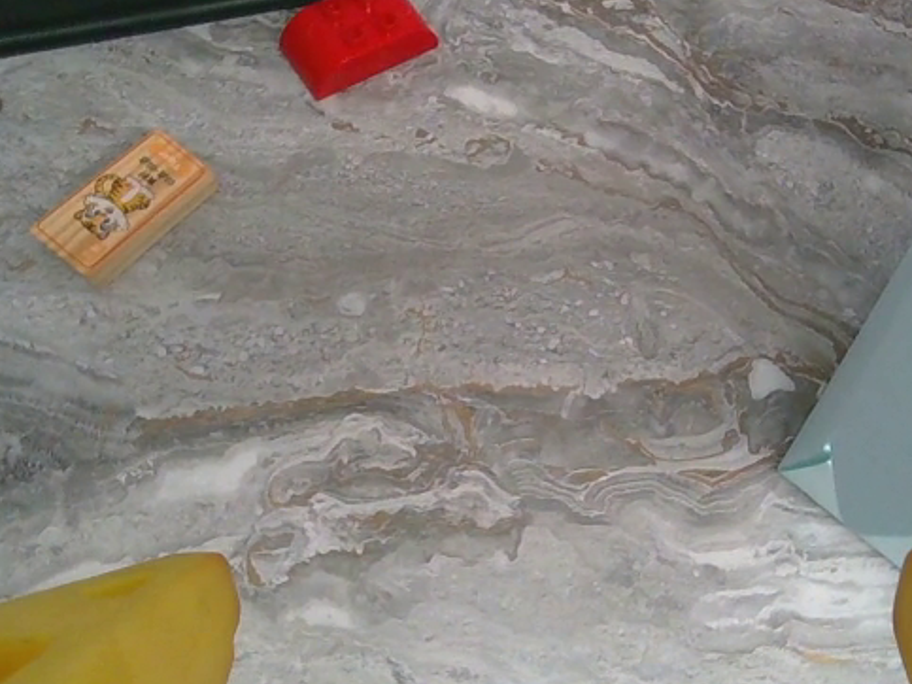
Cropping in from just one edge, from which edge, top or bottom, would the red block at pixel (365, 31) survive longer than the small printed wooden tile at pixel (152, 188)? -> bottom
Would it be wrong to deny that the small printed wooden tile at pixel (152, 188) is to the left of the red block at pixel (365, 31), from the camera's perspective? -> yes
If a robot told to pick up whichever of the small printed wooden tile at pixel (152, 188) or the red block at pixel (365, 31) is on the left grabbed the wrong one, which did it grab? -> the red block
